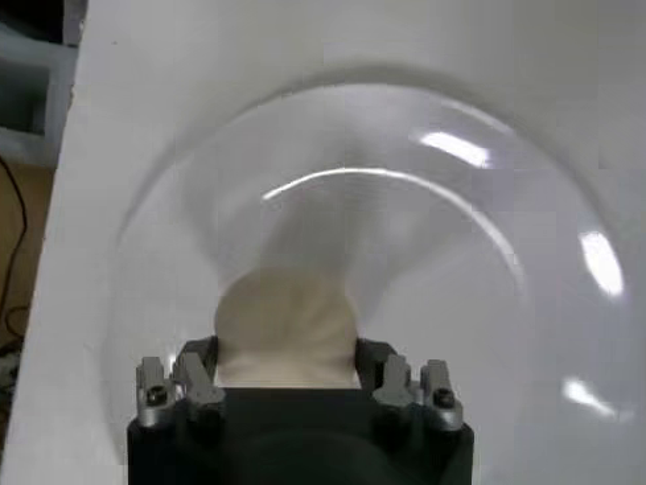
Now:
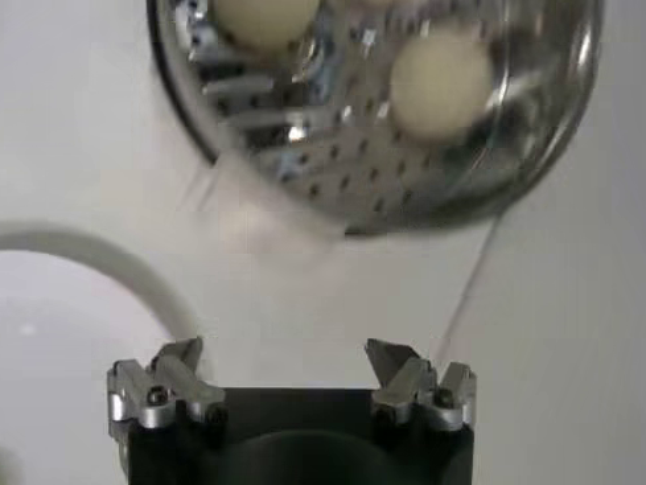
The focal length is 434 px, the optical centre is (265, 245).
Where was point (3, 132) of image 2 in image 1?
out of view
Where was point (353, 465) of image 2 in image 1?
on the gripper
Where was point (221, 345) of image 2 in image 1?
[618, 187]
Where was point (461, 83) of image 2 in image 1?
out of view
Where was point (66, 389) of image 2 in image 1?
[402, 292]
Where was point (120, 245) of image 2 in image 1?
[427, 67]
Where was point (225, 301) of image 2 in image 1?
[609, 117]
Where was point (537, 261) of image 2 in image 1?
out of view
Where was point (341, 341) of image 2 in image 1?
out of view
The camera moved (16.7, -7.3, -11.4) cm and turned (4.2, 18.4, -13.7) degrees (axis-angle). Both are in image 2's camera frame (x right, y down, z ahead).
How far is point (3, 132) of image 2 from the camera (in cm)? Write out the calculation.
In image 1: out of view, so can't triangulate
Depth: about 38.2 cm
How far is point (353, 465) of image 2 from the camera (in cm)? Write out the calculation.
In image 1: it moves with the camera, so can't triangulate
Depth: about 12.4 cm
